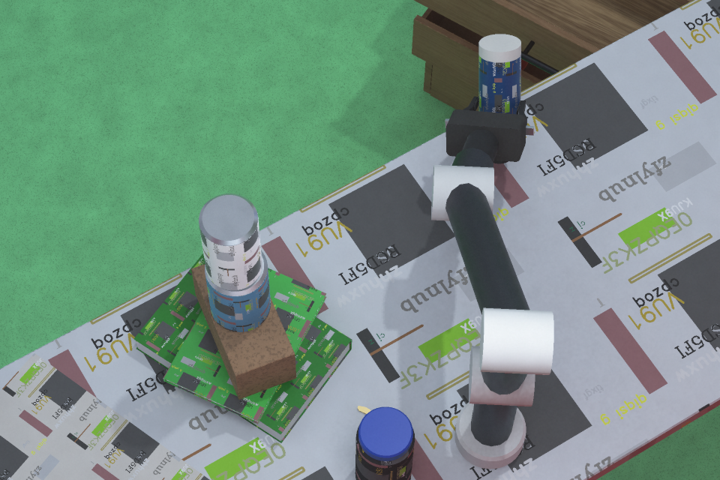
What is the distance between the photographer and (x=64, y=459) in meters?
2.22

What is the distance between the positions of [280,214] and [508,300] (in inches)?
57.98

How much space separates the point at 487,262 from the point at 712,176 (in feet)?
1.88

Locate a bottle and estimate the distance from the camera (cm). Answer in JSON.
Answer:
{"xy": [499, 74], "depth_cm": 230.6}

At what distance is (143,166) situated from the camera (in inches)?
132.75

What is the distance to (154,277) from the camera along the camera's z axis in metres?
3.27

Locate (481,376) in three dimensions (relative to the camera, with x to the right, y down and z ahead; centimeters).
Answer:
(13.9, 15.6, 203.2)

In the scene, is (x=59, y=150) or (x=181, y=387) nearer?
(x=181, y=387)

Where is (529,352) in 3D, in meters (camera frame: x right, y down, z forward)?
(0.175, 0.115, 1.834)

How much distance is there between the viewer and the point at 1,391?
2260 mm

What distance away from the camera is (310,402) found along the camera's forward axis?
7.401 feet

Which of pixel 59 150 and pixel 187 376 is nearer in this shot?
pixel 187 376

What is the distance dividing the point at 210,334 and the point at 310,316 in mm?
129

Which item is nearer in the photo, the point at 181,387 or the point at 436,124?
the point at 181,387

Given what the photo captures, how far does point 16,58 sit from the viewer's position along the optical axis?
3.48 metres

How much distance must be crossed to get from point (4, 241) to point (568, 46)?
45.40 inches

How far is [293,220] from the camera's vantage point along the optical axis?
2.38 metres

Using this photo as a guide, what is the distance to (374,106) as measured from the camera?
3437 mm

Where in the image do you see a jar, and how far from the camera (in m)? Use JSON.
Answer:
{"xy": [385, 445], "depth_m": 2.071}
